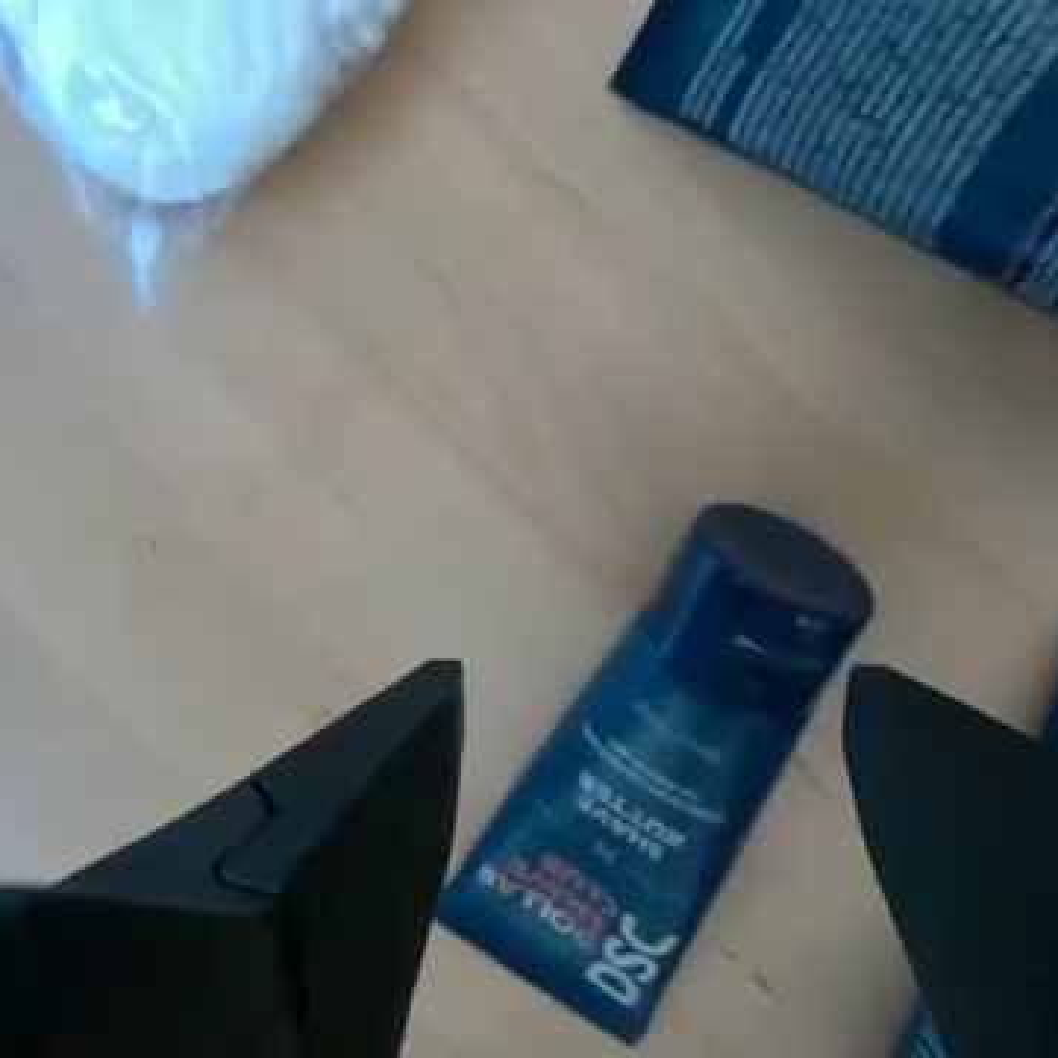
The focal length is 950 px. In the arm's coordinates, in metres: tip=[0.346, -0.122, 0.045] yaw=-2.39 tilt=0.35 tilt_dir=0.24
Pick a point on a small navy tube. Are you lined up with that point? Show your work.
Small navy tube: pixel (680, 756)
Spot straight below the gripper: (695, 641)
Error right in the image ≈ -0.003 m
Error up in the image ≈ -0.019 m
Image right, in the arm's axes = (cos(yaw), sin(yaw)) = (cos(-2.39), sin(-2.39)) = (-0.731, -0.683)
Image up, in the arm's axes = (-sin(yaw), cos(yaw)) = (0.683, -0.731)
Move = error right · image right + error up · image up = -0.003 · (-0.731, -0.683) + (-0.019) · (0.683, -0.731) = (-0.011, 0.016) m
Target = tip + move = (0.346, -0.122) + (-0.011, 0.016) = (0.335, -0.106) m
Distance to move = √((-0.011)² + 0.016²) = 0.019 m
Lined up (within 0.02 m)? 0.019 < 0.02, so yes
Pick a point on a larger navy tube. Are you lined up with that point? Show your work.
Larger navy tube: pixel (1038, 177)
Spot straight below the gripper: (695, 641)
Error right in the image ≈ 0.040 m
Error up in the image ≈ 0.060 m
Image right, in the arm's axes = (cos(yaw), sin(yaw)) = (cos(-2.39), sin(-2.39)) = (-0.731, -0.683)
Image up, in the arm's axes = (-sin(yaw), cos(yaw)) = (0.683, -0.731)
Move = error right · image right + error up · image up = 0.040 · (-0.731, -0.683) + 0.060 · (0.683, -0.731) = (0.012, -0.071) m
Target = tip + move = (0.346, -0.122) + (0.012, -0.071) = (0.358, -0.193) m
Distance to move = √(0.012² + (-0.071)²) = 0.072 m
Lined up (within 0.02 m)? 0.072 ≥ 0.02, so no
